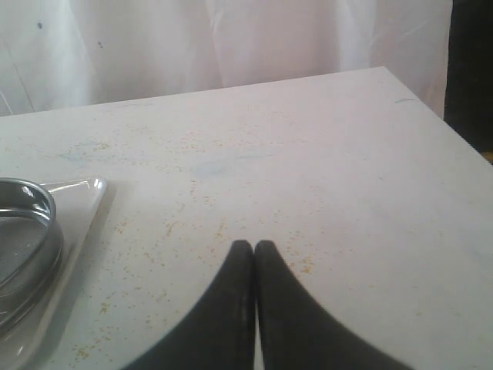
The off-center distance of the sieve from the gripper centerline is 161 mm to the left.
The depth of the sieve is 296 mm.
